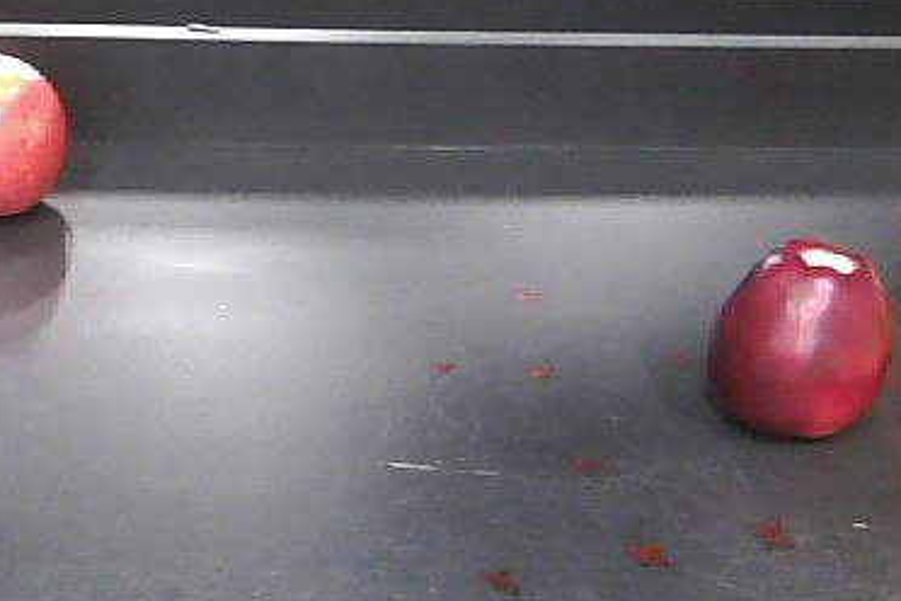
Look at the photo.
is the dark red apple @ [800, 350] thinner than 4 cm across
[a] No
[b] Yes
a
How much distance separates the camera from the dark red apple @ [800, 350]?
[a] 6.7 cm
[b] 13.2 cm
[c] 26.1 cm
[d] 51.7 cm
d
